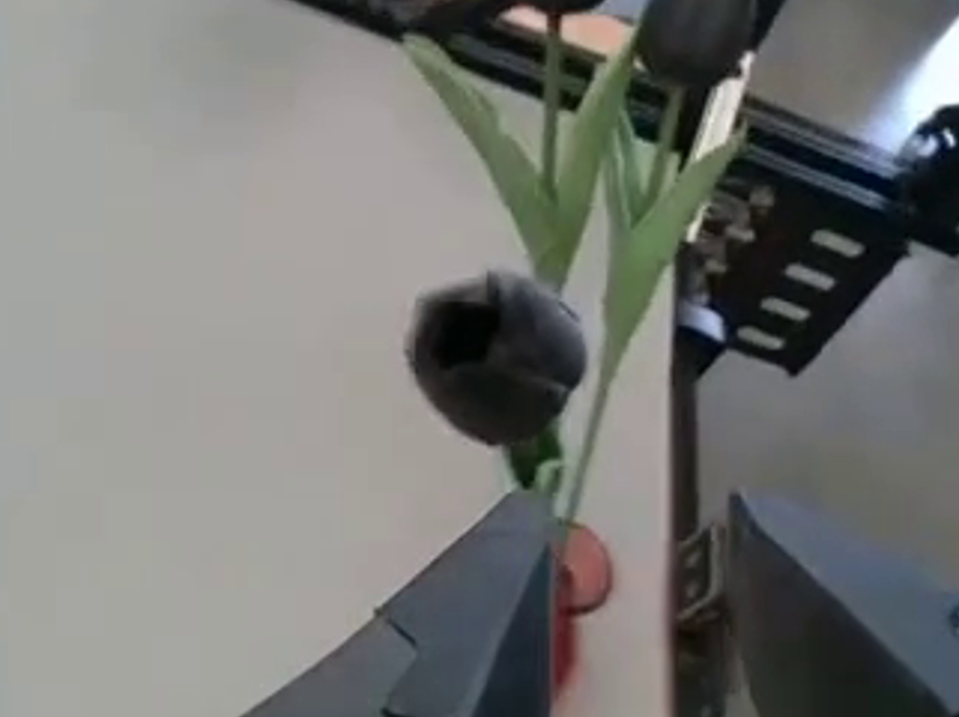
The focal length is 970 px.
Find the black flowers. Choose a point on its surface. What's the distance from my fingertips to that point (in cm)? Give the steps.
Where the fingertips would meet: pixel (631, 540), depth ≈ 11.0 cm
Black flowers: pixel (509, 359), depth ≈ 17.6 cm
Forward = object depth − fingertip depth = 17.6 − 11.0 = 6.6 cm
Right of the fingertips ≈ -1.6 cm
Down from the fingertips ≈ -2.1 cm
Total distance = √(forward² + right² + down²) = √(6.6² + (-1.6)² + (-2.1)²) = 7.1 cm
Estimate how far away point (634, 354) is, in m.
0.655
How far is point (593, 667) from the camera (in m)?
0.497
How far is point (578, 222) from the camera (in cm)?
32.8
